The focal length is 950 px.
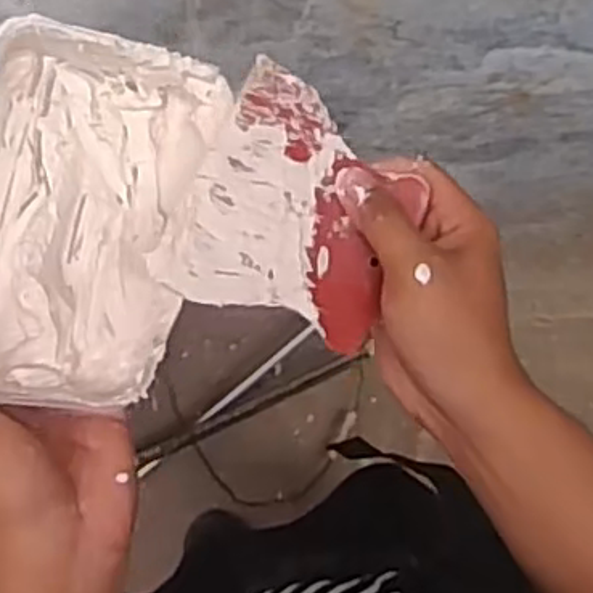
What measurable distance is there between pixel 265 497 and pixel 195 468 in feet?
0.393

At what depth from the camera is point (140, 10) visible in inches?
23.03

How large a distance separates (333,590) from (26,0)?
14.89 inches

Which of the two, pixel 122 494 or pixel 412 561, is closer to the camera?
pixel 122 494

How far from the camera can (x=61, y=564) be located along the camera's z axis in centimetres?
40.3

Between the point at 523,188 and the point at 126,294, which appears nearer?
the point at 126,294

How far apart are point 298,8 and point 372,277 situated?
8.75 inches

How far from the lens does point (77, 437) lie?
43.1 cm

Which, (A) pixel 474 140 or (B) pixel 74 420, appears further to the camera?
(A) pixel 474 140

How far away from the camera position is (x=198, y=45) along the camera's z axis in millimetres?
625

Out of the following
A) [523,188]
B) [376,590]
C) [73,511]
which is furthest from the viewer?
[523,188]

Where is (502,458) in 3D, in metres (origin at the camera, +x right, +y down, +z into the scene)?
(0.093, 0.073, 0.436)

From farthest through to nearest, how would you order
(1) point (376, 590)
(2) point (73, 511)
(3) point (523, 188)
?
(3) point (523, 188) > (1) point (376, 590) > (2) point (73, 511)

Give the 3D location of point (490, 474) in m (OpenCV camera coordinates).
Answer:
(0.089, 0.082, 0.440)

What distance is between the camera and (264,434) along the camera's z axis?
1.477 m

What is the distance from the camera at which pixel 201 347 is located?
1523 millimetres

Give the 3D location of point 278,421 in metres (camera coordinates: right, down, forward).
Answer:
(-0.028, 0.194, 1.476)

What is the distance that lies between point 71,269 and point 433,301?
0.551 feet

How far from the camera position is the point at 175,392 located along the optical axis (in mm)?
1515

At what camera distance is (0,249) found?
0.437 meters

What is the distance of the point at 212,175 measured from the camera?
1.441ft

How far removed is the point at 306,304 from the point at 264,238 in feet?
0.120

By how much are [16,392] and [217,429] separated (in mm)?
1057
